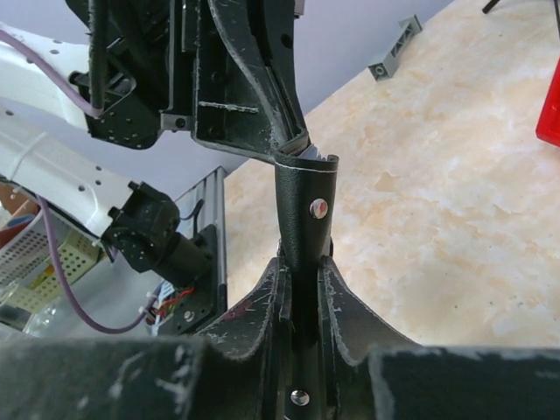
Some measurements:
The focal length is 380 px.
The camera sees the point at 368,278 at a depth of 35.6cm.
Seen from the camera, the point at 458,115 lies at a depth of 42.7cm.
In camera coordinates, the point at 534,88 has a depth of 37.5cm.
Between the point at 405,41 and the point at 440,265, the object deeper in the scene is the point at 405,41.
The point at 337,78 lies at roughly 72.5cm from the camera.
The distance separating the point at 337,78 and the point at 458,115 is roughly 34.5cm.
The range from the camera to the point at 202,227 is 67.6cm.
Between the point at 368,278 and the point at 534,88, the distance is 26.8cm.
